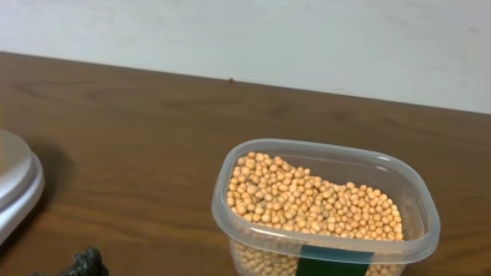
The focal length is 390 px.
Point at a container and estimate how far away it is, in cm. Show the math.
Position in the image: (270, 251)
Edges: (213, 208), (440, 229)
Span in pixels = sqrt((440 - 213)^2 + (229 - 208)^2) = 228 px
Real span: about 15.0 cm
Distance = focal length * real span / span in pixels = 390 * 15.0 / 228 = 25.7 cm
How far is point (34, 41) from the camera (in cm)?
56.8
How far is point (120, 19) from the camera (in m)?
0.56
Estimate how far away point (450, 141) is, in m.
0.54
